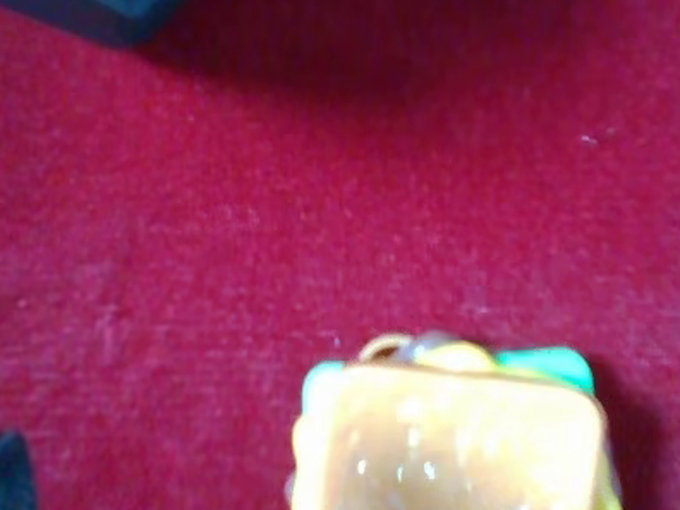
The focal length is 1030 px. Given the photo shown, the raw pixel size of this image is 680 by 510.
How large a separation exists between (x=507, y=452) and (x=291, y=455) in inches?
2.07

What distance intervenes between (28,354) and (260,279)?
50mm

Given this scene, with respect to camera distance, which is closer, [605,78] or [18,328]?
[605,78]

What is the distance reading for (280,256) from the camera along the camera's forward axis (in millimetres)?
206

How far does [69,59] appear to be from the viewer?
0.686 ft

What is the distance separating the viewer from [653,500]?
0.198 m

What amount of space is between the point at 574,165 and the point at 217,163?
0.230 feet

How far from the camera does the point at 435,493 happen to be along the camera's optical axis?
174 mm

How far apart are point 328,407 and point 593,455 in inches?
1.76

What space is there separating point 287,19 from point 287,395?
0.074 m

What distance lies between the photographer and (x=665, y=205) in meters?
0.194

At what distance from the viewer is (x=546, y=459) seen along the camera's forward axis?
17.1 cm

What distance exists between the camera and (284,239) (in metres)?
0.206

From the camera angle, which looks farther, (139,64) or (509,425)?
(139,64)

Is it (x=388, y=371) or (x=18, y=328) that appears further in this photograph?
(x=18, y=328)

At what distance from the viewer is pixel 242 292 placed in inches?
8.16

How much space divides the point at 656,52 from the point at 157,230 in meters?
0.103

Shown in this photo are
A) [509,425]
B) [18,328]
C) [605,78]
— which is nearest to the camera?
[509,425]

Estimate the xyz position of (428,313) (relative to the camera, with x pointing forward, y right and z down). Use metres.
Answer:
(0.202, 0.017, 0.011)

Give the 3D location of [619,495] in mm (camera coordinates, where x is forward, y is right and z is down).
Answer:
(184, 50, 43)

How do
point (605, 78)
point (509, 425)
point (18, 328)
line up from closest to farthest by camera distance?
1. point (509, 425)
2. point (605, 78)
3. point (18, 328)

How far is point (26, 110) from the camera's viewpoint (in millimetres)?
211

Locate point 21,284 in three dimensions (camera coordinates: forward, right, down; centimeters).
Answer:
(21.4, -6.4, 0.6)
